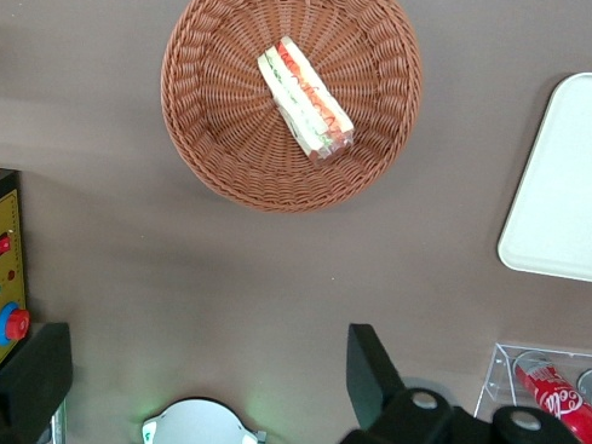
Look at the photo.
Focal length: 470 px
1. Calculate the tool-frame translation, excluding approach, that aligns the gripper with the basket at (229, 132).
left by 0.9 centimeters; up by 4.0 centimeters
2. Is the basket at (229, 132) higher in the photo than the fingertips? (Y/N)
Y
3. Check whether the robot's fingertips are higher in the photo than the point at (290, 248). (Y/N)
N
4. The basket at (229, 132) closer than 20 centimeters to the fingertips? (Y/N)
N
